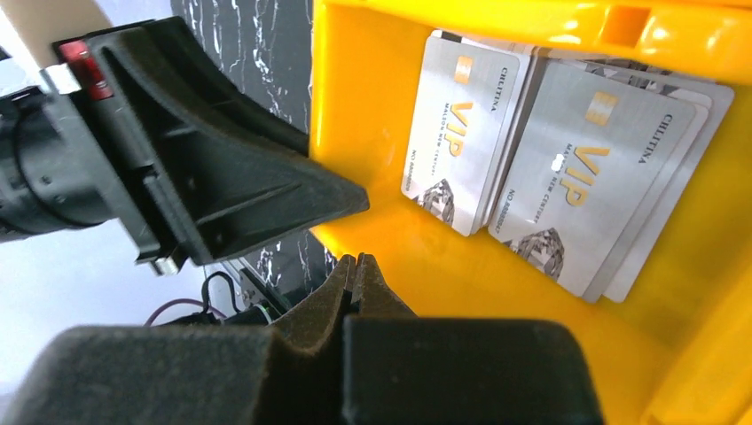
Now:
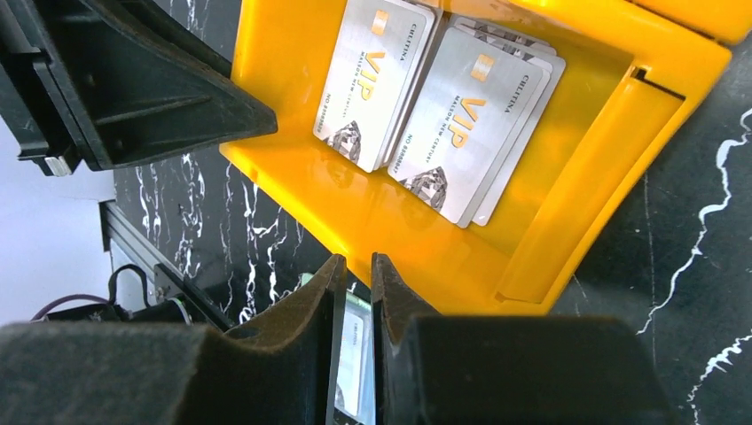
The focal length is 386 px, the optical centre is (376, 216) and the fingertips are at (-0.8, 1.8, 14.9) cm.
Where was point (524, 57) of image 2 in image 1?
[663, 90]
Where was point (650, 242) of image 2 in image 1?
out of view
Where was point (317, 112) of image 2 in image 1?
[403, 170]
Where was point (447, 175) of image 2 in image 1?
[563, 238]
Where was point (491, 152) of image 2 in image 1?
[624, 212]
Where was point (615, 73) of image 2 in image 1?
out of view
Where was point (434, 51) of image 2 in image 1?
[533, 96]
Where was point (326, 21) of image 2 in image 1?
[404, 77]
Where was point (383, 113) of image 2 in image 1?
[478, 171]
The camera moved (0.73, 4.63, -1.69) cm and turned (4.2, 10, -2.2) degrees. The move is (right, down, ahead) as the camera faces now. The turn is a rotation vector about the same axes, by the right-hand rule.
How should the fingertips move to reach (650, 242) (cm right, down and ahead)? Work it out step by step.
In image 1: out of view, so can't triangulate
Depth by eye ~ 15.9 cm
Right of the camera = (x - centre x) * depth / focal length = (650 - 376) * 15.9 / 386 = 11.3 cm
Down from the camera = (y - centre y) * depth / focal length = (242 - 216) * 15.9 / 386 = 1.1 cm
From the fingertips = (right, down, depth) - fingertips = (11.3, 1.1, 15.9) - (-0.8, 1.8, 14.9) = (12.1, -0.7, 1.0) cm
Would the fingertips close on that exact spot? no
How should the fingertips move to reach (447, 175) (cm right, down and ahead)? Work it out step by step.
In image 1: (563, 238)
Lens distortion: small
Without the rotation = (563, 238) rotated by (-4.2, -10, 2.2) degrees = (485, 270)
Disparity in y = 270 - 175 = 95 px
Pixels from centre = 270 - 216 = 54 px
Depth = (focal length * move down - pixels from centre * move ahead) / disparity = (386 * 4.63 - 54 * (-1.69)) / 95 = (1787.18 - (-91.26)) / 95 = 1878.44 / 95 = 19.8 cm
Right of the camera = (x - centre x) * depth / focal length = (447 - 376) * 19.8 / 386 = 3.6 cm
Down from the camera = (y - centre y) * depth / focal length = (175 - 216) * 19.8 / 386 = -2.1 cm
From the fingertips = (right, down, depth) - fingertips = (3.6, -2.1, 19.8) - (-0.8, 1.8, 14.9) = (4.4, -3.9, 4.9) cm
Would the fingertips close on that exact spot? no
